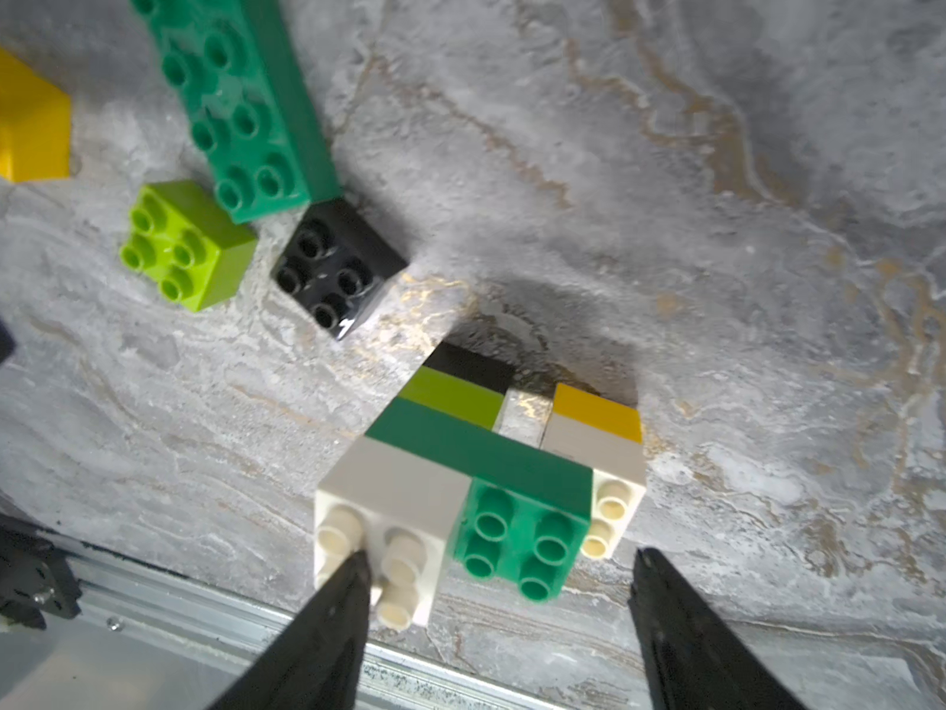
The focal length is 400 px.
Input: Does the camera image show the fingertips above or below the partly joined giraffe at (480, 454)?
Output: Below.
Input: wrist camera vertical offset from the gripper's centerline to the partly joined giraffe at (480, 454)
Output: Up 1.5 cm.
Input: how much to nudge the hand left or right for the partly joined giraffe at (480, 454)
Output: Left 0.8 cm.
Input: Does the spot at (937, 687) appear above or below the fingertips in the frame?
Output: Below.
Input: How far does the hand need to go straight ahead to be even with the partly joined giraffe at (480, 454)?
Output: Approx. 2.2 cm.
